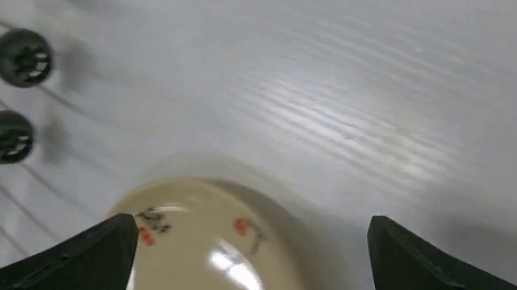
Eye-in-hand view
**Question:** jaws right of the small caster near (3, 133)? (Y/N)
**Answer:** Y

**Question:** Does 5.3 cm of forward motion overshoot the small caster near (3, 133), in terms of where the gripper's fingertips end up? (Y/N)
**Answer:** N

